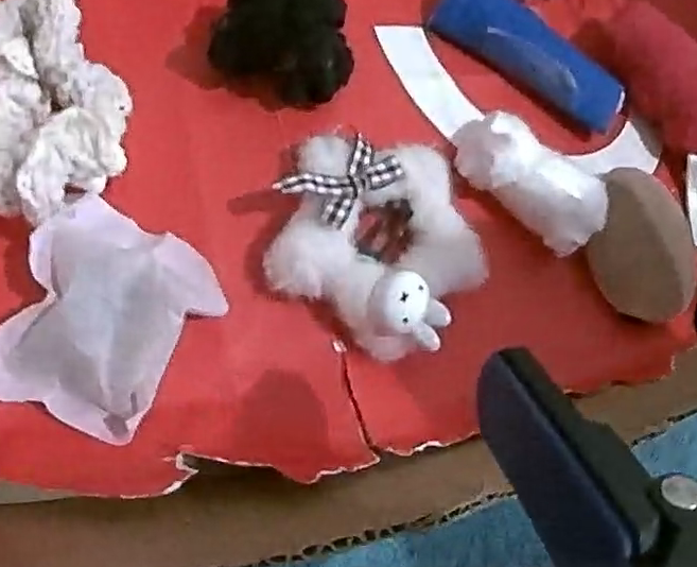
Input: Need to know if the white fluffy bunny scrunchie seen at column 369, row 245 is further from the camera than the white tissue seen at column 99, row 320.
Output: yes
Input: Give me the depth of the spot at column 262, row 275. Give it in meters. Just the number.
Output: 0.172
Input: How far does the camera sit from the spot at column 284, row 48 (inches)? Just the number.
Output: 6.5
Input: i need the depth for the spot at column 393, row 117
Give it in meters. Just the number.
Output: 0.200
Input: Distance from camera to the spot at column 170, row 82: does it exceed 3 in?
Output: yes
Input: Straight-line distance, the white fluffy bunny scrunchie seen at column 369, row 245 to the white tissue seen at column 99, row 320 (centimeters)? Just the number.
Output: 7.1
